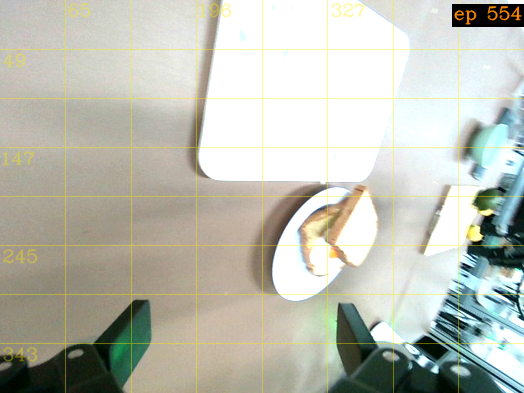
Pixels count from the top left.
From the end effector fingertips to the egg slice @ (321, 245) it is 41 cm.
